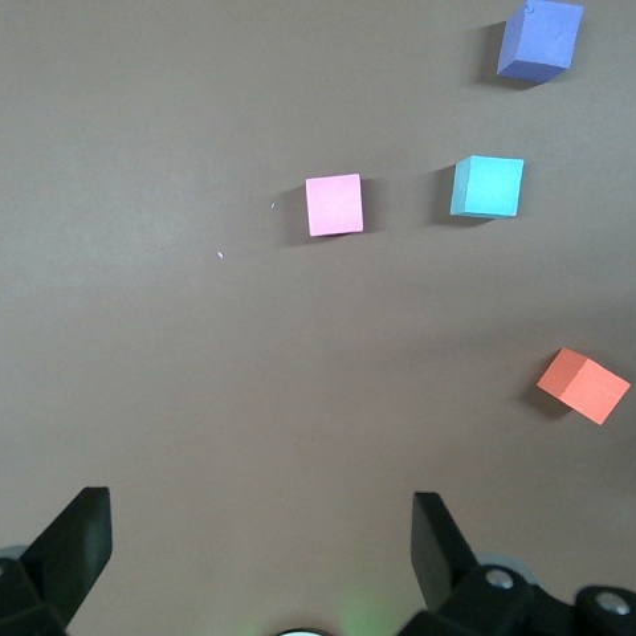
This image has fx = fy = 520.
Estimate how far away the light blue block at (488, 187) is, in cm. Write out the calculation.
Physical span ≈ 7.0 cm
Edges: (455, 184), (520, 190)
Apparent span = √((520 - 455)² + (190 - 184)²) = 65 px
Distance = focal length × physical span / apparent span = 520 × 7.0 / 65 = 56.0 cm
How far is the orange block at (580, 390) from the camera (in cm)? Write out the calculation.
Physical span ≈ 5.7 cm
Edges: (571, 405), (596, 364)
Apparent span = √((596 - 571)² + (405 - 364)²) = 48 px
Distance = focal length × physical span / apparent span = 520 × 5.7 / 48 = 61.8 cm
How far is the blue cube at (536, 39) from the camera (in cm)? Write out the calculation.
Physical span ≈ 7.5 cm
Edges: (505, 32), (574, 48)
Apparent span = √((574 - 505)² + (48 - 32)²) = 71 px
Distance = focal length × physical span / apparent span = 520 × 7.5 / 71 = 54.9 cm
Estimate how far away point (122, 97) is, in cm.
61.4
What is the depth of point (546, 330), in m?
0.65
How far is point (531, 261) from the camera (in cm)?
63.8
